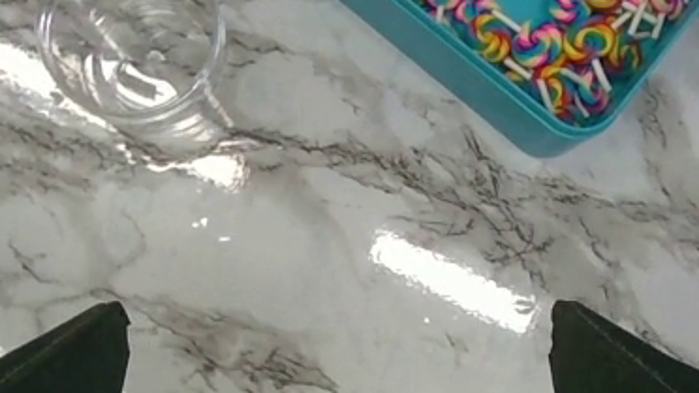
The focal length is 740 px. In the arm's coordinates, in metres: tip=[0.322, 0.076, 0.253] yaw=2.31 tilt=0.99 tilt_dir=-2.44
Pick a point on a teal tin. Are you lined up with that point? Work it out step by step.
Teal tin: at (671, 31)
Going straight down, the gripper lands at: (331, 312)
Offset right in the image ~ 0.175 m
Offset up in the image ~ 0.140 m
Image right, in the arm's axes = (cos(yaw), sin(yaw)) = (cos(2.31), sin(2.31)) = (-0.674, 0.739)
Image up, in the arm's axes = (-sin(yaw), cos(yaw)) = (-0.739, -0.674)
Move = offset right * image right + offset up * image up = 0.175 * (-0.674, 0.739) + 0.140 * (-0.739, -0.674) = (-0.221, 0.035) m
Target = tip + move = (0.322, 0.076) + (-0.221, 0.035) = (0.101, 0.111) m
Length of the move = sqrt((-0.221)**2 + 0.035**2) = 0.224 m
Lined up (within 0.02 m)? 0.224 >= 0.02, so no
